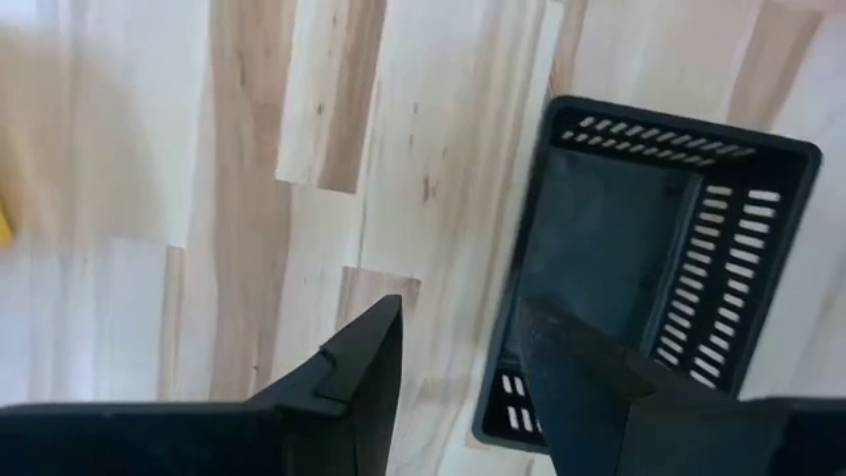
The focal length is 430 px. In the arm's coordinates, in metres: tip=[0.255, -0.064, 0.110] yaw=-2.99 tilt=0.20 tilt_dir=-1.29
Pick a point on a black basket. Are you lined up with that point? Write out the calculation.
Black basket: pixel (709, 180)
Spot straight below the gripper: (452, 241)
Error right in the picture ~ 0.131 m
Error up in the picture ~ 0.034 m
Picture right, in the arm's axes = (cos(yaw), sin(yaw)) = (cos(-2.99), sin(-2.99)) = (-0.989, -0.151)
Picture up, in the arm's axes = (-sin(yaw), cos(yaw)) = (0.151, -0.989)
Move = error right * picture right + error up * picture up = 0.131 * (-0.989, -0.151) + 0.034 * (0.151, -0.989) = (-0.124, -0.053) m
New position = tip + move = (0.255, -0.064) + (-0.124, -0.053) = (0.131, -0.117) m
Length of the move = sqrt((-0.124)**2 + (-0.053)**2) = 0.135 m
Lined up (within 0.02 m)? 0.135 >= 0.02, so no
